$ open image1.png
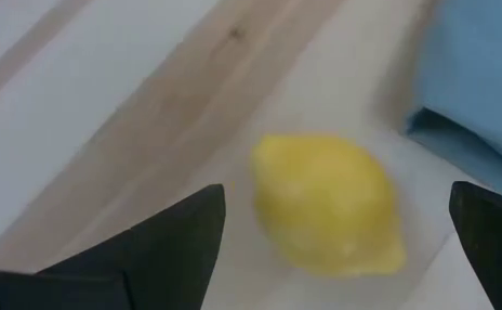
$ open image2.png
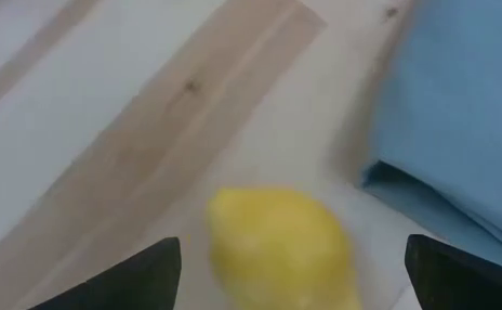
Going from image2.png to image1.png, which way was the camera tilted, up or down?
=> down
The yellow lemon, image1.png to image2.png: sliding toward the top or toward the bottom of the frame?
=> toward the bottom
